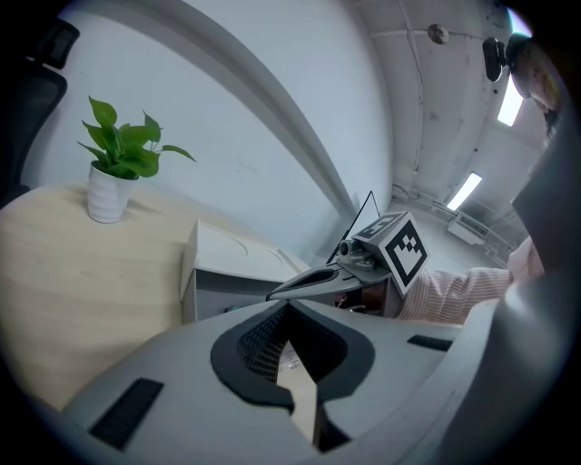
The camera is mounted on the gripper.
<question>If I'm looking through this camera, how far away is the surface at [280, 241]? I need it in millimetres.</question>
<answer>1280mm</answer>
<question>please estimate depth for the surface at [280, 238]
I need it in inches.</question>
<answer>50.1in</answer>
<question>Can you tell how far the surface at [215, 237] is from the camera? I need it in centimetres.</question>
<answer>24.9cm</answer>
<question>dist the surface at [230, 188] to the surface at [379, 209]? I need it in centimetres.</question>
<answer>324.2cm</answer>
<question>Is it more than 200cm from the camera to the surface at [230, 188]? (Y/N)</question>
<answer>N</answer>
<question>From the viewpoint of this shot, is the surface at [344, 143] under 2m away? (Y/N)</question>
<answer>Y</answer>
